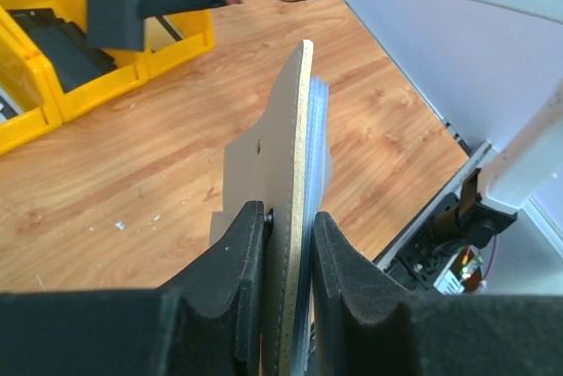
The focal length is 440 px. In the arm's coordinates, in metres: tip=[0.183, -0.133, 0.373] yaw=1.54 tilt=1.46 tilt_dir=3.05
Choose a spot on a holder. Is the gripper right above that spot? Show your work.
Holder: at (300, 145)
Going straight down, the gripper lands at: (293, 214)
Error right in the picture ≈ -0.013 m
Error up in the picture ≈ 0.006 m
Picture right, in the arm's axes = (cos(yaw), sin(yaw)) = (cos(1.54), sin(1.54)) = (0.031, 1.000)
Picture up, in the arm's axes = (-sin(yaw), cos(yaw)) = (-1.000, 0.031)
Move = error right · picture right + error up · picture up = -0.013 · (0.031, 1.000) + 0.006 · (-1.000, 0.031) = (-0.006, -0.013) m
Goal = tip + move = (0.183, -0.133) + (-0.006, -0.013) = (0.177, -0.146) m
Length of the move = √((-0.006)² + (-0.013)²) = 0.014 m
Lined up (within 0.02 m)? 0.014 < 0.02, so yes
